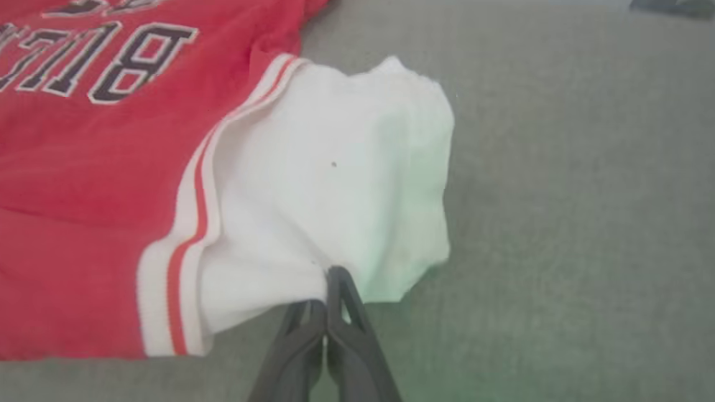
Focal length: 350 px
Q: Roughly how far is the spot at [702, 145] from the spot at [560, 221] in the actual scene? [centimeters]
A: 9.5 cm
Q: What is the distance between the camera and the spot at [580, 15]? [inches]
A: 9.3 in
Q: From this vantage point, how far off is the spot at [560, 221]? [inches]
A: 6.6 in
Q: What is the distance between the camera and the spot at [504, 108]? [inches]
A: 7.9 in
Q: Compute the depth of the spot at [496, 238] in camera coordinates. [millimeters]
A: 162 mm
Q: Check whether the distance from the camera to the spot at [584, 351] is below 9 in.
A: Yes
